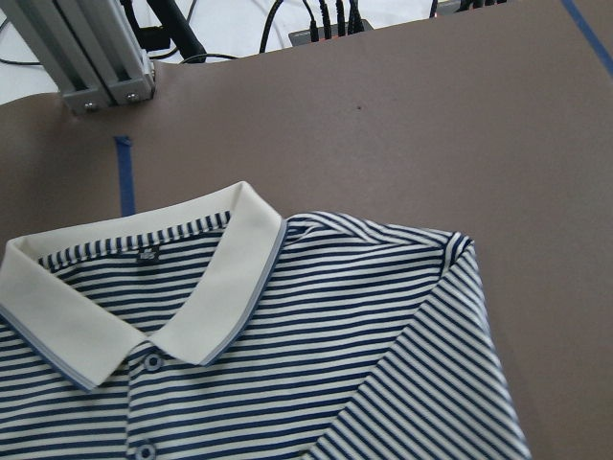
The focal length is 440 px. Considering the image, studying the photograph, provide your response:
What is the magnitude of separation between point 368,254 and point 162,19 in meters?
0.327

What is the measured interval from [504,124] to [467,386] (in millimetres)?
203

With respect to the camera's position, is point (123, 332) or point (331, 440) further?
point (123, 332)

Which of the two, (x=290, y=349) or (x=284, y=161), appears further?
(x=284, y=161)

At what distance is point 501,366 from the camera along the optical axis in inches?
10.67

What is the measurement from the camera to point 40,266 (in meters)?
0.287

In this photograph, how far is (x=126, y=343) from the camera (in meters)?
0.271

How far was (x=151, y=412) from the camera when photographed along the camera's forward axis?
254 mm

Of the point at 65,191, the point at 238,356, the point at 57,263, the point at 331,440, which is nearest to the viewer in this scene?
the point at 331,440

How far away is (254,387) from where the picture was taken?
0.263 metres

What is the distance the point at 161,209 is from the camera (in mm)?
314

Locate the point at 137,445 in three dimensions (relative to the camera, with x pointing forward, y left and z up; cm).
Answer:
(24.8, 9.5, -12.1)

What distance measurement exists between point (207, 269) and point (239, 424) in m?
0.096

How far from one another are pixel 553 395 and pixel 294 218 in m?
0.192

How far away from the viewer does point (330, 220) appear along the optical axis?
300 mm

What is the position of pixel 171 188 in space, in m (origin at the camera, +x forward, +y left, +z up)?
(0.328, 0.100, 0.030)

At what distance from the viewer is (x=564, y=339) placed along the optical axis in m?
0.275

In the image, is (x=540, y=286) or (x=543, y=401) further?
(x=540, y=286)

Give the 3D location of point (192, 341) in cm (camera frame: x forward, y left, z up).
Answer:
(26.8, 6.9, -6.9)

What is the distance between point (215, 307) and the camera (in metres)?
0.278

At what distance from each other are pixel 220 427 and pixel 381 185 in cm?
19.2

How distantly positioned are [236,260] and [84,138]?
0.545 feet

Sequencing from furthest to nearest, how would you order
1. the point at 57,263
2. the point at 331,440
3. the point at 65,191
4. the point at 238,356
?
1. the point at 65,191
2. the point at 57,263
3. the point at 238,356
4. the point at 331,440
